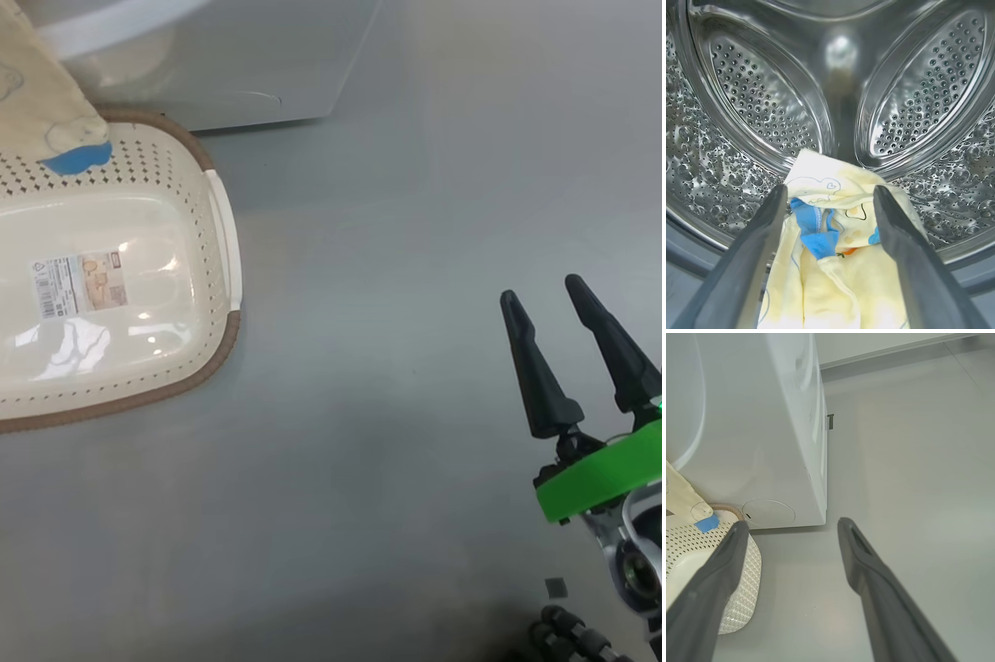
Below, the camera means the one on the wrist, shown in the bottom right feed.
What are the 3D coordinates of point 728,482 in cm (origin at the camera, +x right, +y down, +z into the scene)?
(-17.6, -2.8, 37.7)

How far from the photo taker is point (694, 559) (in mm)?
517

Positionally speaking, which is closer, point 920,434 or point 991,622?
point 991,622

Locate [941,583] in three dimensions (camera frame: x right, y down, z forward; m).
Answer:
(0.197, 0.155, 0.426)

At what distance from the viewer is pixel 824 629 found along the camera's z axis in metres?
0.396

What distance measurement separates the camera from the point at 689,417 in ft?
0.988

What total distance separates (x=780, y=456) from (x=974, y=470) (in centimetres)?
46.8

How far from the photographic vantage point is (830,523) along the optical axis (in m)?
0.537

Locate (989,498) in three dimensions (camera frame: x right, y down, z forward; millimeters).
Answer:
(329, 3, 524)

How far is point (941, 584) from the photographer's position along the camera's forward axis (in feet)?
1.394

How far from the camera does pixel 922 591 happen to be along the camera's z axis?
0.420 meters

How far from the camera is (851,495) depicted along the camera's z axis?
58.2 cm

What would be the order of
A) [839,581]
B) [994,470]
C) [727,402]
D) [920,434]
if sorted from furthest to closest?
1. [920,434]
2. [994,470]
3. [839,581]
4. [727,402]

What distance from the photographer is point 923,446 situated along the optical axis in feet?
2.138

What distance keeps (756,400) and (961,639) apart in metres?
0.461

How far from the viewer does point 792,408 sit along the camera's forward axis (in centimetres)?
29.1

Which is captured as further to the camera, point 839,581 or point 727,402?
point 839,581

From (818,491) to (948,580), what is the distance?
282 mm

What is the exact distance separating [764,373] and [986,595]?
18.69 inches

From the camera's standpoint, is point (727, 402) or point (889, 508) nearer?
point (727, 402)

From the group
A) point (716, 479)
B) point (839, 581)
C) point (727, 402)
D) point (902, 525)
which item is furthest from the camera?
point (902, 525)

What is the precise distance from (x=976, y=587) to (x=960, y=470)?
27.9cm

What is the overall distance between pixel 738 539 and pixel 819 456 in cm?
42.8
